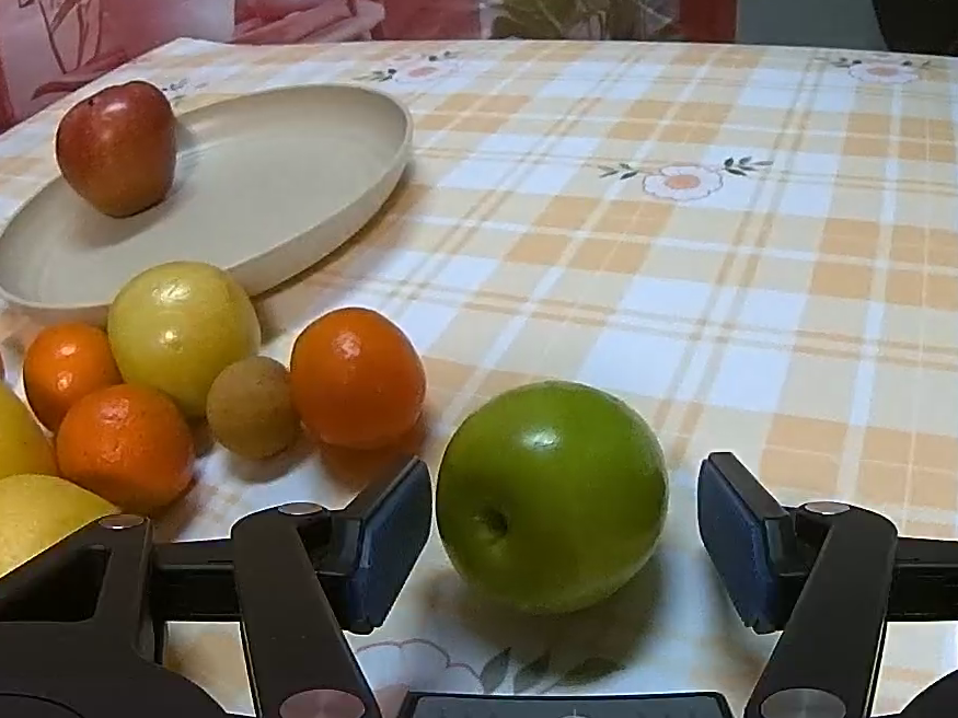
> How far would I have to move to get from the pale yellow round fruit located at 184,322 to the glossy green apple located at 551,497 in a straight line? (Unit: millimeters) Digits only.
137
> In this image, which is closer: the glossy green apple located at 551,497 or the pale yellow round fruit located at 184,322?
glossy green apple
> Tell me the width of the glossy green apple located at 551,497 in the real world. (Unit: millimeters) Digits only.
39
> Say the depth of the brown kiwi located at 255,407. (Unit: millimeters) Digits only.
202
